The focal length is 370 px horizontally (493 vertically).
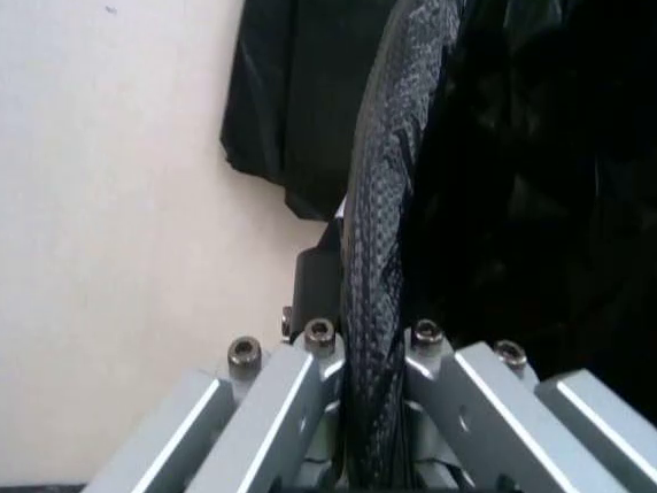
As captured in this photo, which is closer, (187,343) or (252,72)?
(252,72)

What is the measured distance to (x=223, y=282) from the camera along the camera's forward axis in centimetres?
44.6

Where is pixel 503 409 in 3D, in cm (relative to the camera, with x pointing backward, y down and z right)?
(-6.9, 2.2, 3.2)

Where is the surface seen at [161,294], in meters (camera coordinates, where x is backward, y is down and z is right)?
(-0.427, 0.042, -0.195)

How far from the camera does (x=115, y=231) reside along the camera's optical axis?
0.39 m

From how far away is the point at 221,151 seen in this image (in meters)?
0.40

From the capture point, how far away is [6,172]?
34.3 centimetres

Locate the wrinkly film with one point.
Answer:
(376,249)

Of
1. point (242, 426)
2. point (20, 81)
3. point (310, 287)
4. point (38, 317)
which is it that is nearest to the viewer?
point (242, 426)

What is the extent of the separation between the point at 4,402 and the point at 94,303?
136 millimetres

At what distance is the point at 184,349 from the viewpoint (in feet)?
1.50

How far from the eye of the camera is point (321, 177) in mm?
391

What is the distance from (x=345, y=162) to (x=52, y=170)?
0.957 ft

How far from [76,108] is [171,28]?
10.8cm

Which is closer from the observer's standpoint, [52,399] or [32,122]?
[32,122]

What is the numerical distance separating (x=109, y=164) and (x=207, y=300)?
156 millimetres

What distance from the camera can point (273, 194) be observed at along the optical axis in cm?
43.3

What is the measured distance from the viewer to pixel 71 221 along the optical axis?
37.3cm
